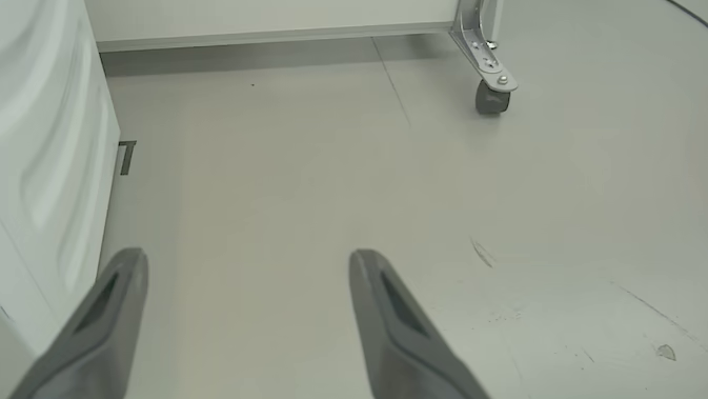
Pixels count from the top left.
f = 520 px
Not the pixel distance, the real one: how far is the spot at pixel (145, 115) from the spot at pixel (294, 174)?
A: 51.3 centimetres B: 8.5 centimetres C: 15.5 centimetres D: 28.2 centimetres
-> D: 28.2 centimetres
Give me the range from the camera to the spot at pixel (568, 219).
A: 50.5 centimetres B: 105.4 centimetres C: 73.0 centimetres D: 152.3 centimetres
-> C: 73.0 centimetres
Check whether the distance from the camera to the spot at pixel (618, 127) is below 50 centimetres.
A: No B: Yes
-> A: No
